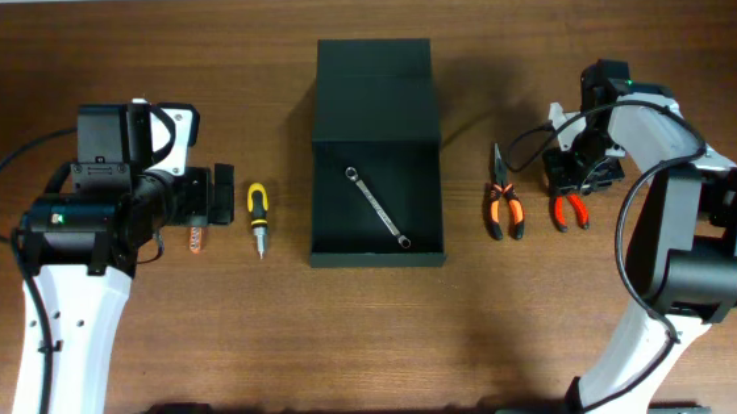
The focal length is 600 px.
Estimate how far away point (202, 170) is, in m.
0.627
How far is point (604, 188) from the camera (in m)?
0.871
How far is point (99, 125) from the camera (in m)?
0.502
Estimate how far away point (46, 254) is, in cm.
44.4
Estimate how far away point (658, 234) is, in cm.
51.3
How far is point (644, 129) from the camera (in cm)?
62.4
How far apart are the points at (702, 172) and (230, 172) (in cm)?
45.7
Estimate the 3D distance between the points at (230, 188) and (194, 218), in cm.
5.0
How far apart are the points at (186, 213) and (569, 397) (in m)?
0.504
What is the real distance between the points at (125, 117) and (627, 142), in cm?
51.9
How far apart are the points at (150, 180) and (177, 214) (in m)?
0.058
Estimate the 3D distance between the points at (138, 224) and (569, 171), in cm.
60.8
